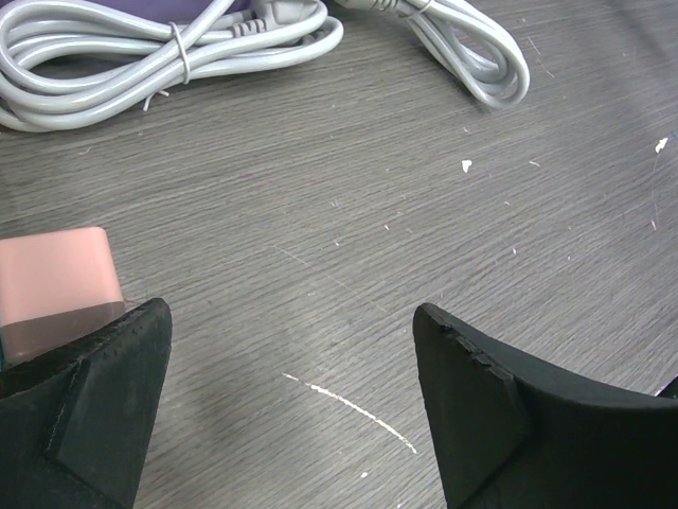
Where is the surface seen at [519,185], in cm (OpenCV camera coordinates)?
(12.2, -4.7, 32.3)

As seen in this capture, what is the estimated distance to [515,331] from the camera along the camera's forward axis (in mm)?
282

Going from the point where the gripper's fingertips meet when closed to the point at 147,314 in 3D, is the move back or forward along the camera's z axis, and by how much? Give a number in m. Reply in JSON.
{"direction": "back", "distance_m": 0.024}

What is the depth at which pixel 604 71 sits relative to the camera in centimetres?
41.9

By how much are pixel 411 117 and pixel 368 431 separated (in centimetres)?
19.0

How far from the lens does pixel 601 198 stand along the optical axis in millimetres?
360

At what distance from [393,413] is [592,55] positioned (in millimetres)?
369

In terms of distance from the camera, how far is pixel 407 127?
0.29 metres

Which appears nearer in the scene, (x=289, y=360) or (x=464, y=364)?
(x=464, y=364)

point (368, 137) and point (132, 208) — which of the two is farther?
point (368, 137)

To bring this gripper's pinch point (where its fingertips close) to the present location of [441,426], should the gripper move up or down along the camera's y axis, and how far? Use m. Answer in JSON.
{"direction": "down", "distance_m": 0.026}

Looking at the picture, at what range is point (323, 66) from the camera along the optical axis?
10.83 inches

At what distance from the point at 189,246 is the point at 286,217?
0.172ft

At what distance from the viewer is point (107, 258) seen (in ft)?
0.55

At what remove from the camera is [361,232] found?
0.829ft

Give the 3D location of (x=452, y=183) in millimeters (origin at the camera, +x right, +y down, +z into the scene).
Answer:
(71, -44, 294)

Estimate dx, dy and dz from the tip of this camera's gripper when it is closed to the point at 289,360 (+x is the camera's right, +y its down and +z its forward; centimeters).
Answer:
(-0.7, 3.0, 6.4)

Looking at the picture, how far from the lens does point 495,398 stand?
0.295 feet

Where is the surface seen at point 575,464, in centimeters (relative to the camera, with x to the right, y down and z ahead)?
(3.3, 2.9, 6.5)

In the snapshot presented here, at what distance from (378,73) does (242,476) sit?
0.795 ft

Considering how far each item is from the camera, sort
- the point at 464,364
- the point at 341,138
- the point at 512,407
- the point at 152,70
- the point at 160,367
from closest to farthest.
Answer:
the point at 512,407 → the point at 464,364 → the point at 160,367 → the point at 152,70 → the point at 341,138

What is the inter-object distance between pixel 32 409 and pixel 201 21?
189 millimetres

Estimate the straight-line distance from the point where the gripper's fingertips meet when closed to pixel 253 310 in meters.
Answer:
0.07

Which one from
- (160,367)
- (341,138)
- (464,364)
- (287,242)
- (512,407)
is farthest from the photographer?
(341,138)

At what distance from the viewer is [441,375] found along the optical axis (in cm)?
12.2

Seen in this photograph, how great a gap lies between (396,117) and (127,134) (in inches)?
6.32

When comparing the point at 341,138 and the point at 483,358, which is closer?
the point at 483,358
